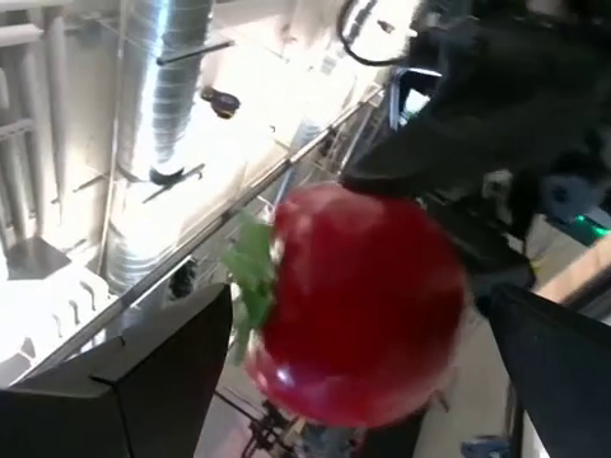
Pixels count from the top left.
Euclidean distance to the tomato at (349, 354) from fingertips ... 0.02 metres
